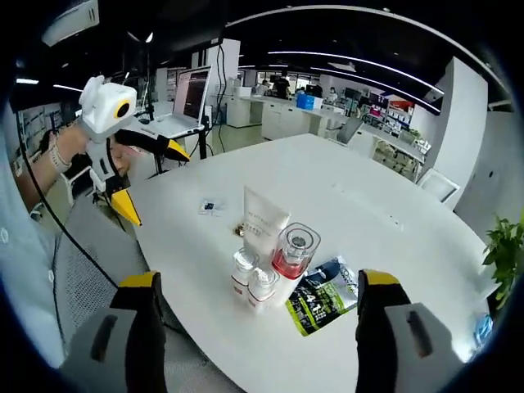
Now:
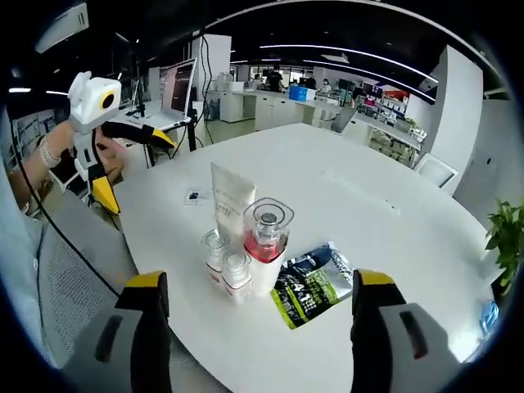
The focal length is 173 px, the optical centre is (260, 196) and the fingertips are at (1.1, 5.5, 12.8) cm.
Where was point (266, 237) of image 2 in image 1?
[294, 257]
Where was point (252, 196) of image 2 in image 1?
[285, 222]
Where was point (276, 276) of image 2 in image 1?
[293, 289]
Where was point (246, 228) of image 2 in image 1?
[276, 248]
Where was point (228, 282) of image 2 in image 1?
[254, 295]
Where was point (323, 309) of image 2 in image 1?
[332, 318]
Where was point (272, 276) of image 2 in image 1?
[291, 289]
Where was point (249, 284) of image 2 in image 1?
[272, 297]
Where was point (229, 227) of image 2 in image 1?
[259, 246]
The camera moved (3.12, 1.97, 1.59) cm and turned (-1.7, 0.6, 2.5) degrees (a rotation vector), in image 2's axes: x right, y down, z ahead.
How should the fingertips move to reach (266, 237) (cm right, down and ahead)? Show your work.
In image 1: (294, 257)
Lens distortion: too large to triangulate
Estimated depth: about 15.4 cm
Right of the camera = (x - centre x) * depth / focal length = (266 - 260) * 15.4 / 173 = 0.5 cm
Down from the camera = (y - centre y) * depth / focal length = (237 - 196) * 15.4 / 173 = 3.6 cm
From the fingertips = (right, down, depth) - fingertips = (0.5, 3.6, 15.4) - (1.1, 5.5, 12.8) = (-0.6, -1.9, 2.6) cm
If I closed now, would that point be between the fingertips? no
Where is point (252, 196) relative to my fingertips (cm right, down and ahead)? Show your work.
In image 1: (285, 222)
Lens distortion: small
Without the rotation = (285, 222) rotated by (1.7, -0.6, -2.5) degrees = (284, 216)
Parallax in x = 284 - 252 = 32 px
Pixels from centre = 284 - 260 = 24 px
Depth = (focal length * move right - pixels from centre * move ahead) / parallax = (173 * 3.12 - 24 * 1.59) / 32 = (539.76 - 38.16) / 32 = 501.6 / 32 = 15.7 cm
Right of the camera = (x - centre x) * depth / focal length = (252 - 260) * 15.7 / 173 = -0.7 cm
Down from the camera = (y - centre y) * depth / focal length = (196 - 196) * 15.7 / 173 = 0.0 cm
From the fingertips = (right, down, depth) - fingertips = (-0.7, 0.0, 15.7) - (1.1, 5.5, 12.8) = (-1.8, -5.5, 2.9) cm
If I closed now, would that point be between the fingertips? no
